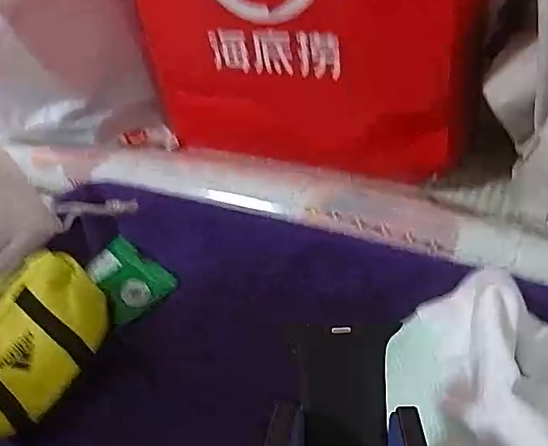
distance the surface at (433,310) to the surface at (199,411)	0.119 metres
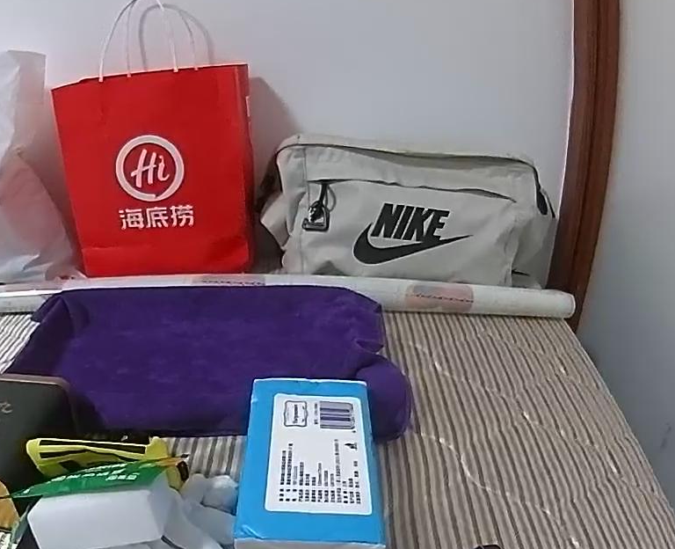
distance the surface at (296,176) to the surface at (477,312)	0.275 metres
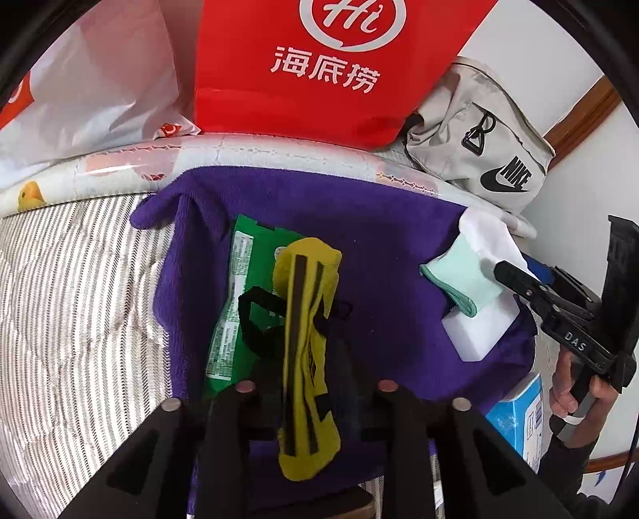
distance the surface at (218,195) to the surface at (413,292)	0.174 metres
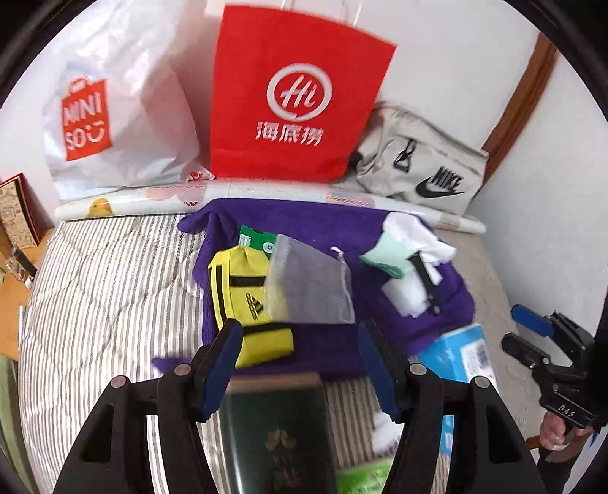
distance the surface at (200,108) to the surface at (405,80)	0.389 metres
